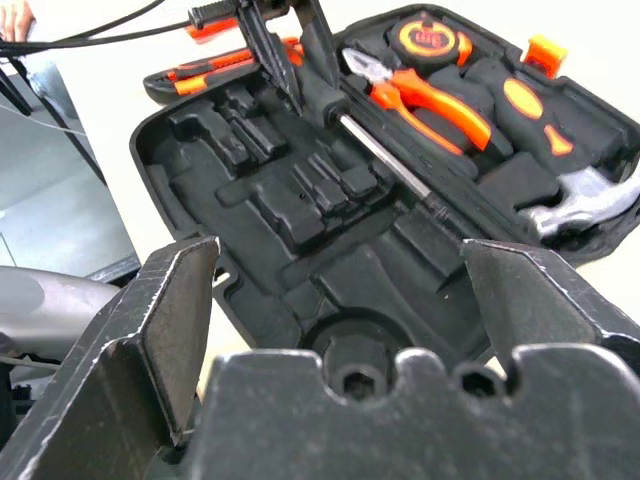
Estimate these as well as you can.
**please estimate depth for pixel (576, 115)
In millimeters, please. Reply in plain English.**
Relative to the camera, pixel (576, 115) sits at a depth of 276 millimeters.

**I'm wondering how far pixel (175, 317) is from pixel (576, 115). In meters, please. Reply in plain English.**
Going straight from pixel (576, 115) to pixel (175, 317) covers 0.313 meters.

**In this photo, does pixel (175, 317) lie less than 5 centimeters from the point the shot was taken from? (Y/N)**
N

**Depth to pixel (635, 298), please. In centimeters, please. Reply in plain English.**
From the lens, pixel (635, 298) is about 21.5 centimeters away.

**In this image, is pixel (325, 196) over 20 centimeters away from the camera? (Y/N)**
Y

